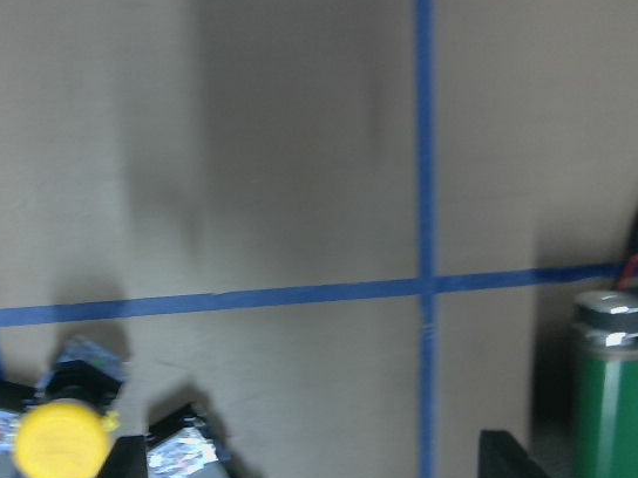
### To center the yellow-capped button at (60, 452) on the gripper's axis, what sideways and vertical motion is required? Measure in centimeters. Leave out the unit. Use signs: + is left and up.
[10, -3]

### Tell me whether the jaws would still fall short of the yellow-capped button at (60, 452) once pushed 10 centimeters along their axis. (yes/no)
No.

